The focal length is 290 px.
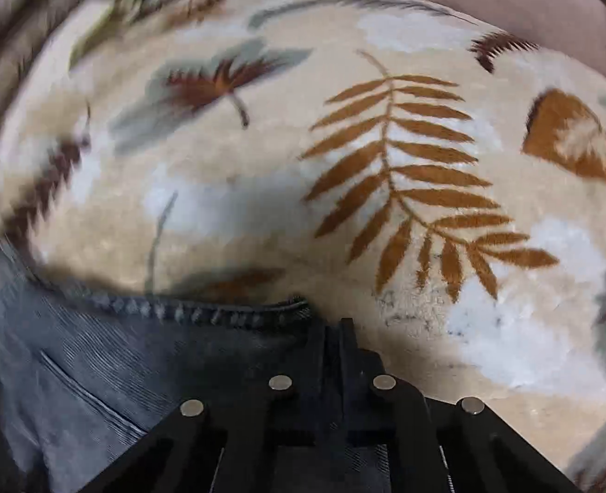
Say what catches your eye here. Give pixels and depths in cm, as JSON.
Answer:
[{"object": "blanket", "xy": [397, 166], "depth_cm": 12.4}]

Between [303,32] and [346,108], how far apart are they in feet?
0.341

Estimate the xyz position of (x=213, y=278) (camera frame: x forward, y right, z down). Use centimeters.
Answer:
(11.5, -3.8, 1.3)

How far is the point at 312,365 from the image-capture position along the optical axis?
0.254 ft

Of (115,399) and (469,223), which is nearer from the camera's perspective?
(115,399)

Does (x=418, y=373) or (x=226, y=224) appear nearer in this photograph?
(x=418, y=373)

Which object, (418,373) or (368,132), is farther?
(368,132)

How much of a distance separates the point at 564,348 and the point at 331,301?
11.2 centimetres

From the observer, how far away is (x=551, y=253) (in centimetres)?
9.9

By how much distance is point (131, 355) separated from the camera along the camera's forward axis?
0.088 meters

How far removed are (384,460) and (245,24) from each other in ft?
1.031

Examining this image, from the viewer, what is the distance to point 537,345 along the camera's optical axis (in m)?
0.086

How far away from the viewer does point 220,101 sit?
15.5 centimetres

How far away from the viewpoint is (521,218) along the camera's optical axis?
4.22 inches

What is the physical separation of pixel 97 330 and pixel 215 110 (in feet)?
0.436

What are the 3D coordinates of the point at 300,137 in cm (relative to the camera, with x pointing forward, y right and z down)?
(13.6, -0.2, -5.5)

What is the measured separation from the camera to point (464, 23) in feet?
0.582

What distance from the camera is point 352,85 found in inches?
5.83
